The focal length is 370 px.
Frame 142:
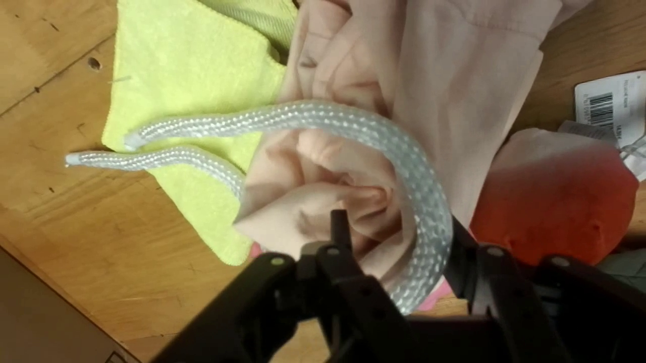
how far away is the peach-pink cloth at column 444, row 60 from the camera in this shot About 0.153 metres
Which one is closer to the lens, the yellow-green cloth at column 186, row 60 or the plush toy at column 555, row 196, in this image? The plush toy
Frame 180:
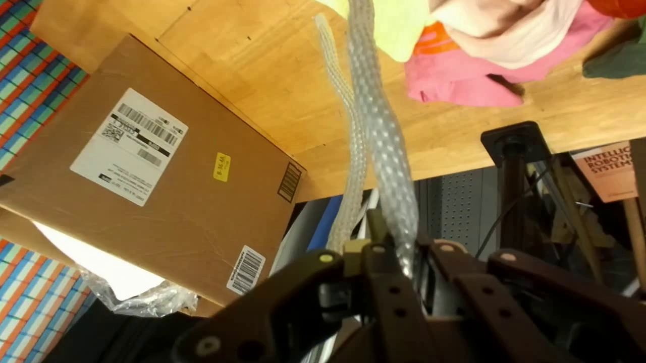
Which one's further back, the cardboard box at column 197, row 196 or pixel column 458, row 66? The cardboard box at column 197, row 196
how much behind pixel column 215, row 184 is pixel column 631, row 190 About 0.433 metres
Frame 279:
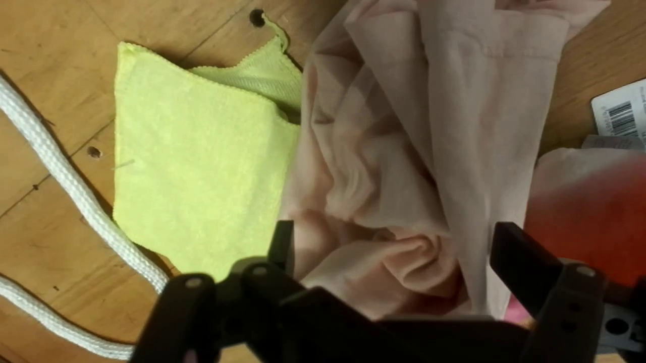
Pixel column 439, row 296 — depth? About 0.165 metres
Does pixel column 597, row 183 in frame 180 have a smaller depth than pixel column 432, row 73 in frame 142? No
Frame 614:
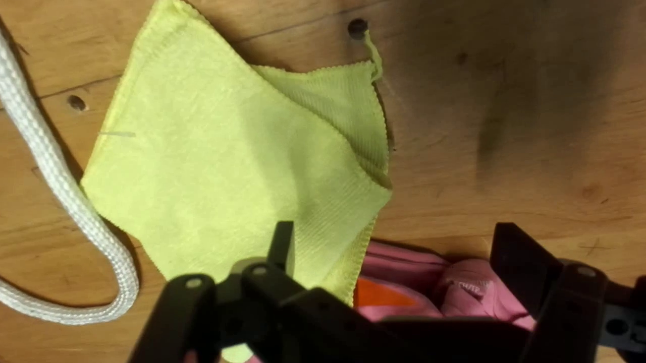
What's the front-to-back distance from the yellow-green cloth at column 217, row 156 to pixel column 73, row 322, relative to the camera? About 0.137 metres
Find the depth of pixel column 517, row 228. About 0.148 metres
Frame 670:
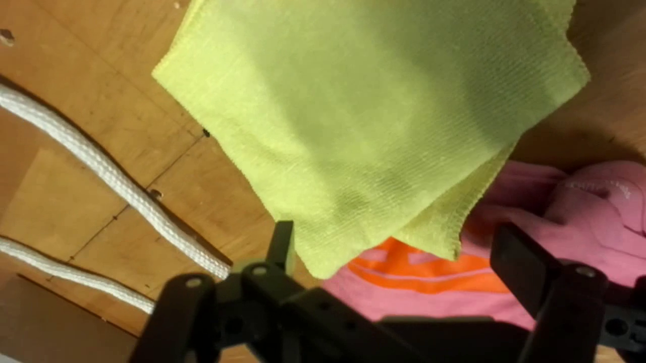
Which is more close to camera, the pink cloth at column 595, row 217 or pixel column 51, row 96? The pink cloth at column 595, row 217
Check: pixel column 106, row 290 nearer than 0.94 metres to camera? Yes
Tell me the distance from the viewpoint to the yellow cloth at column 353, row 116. About 0.178 metres
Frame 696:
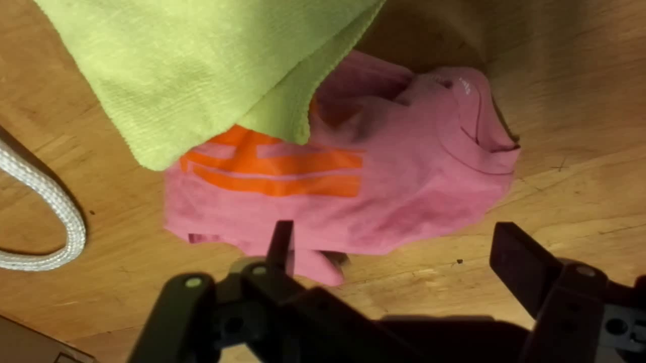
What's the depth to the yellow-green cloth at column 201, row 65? About 0.162 metres
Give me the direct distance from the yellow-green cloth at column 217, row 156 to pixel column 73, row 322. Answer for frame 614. About 0.253 metres
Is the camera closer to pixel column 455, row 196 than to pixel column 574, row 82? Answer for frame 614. No
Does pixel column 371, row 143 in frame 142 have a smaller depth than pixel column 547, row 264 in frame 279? No
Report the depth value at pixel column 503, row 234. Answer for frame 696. About 0.151 metres
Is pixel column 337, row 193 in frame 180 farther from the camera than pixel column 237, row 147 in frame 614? Yes
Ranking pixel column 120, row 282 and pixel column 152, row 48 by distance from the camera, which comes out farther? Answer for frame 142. Pixel column 120, row 282
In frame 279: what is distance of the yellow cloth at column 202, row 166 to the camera About 0.232 metres
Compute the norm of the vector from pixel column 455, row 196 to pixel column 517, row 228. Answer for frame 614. About 0.065 metres
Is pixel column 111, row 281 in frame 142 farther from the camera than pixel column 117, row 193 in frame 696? Yes
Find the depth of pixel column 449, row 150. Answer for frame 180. About 0.606 metres
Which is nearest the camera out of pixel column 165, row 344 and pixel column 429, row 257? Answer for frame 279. Pixel column 165, row 344
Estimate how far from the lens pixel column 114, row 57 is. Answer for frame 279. About 0.232 metres
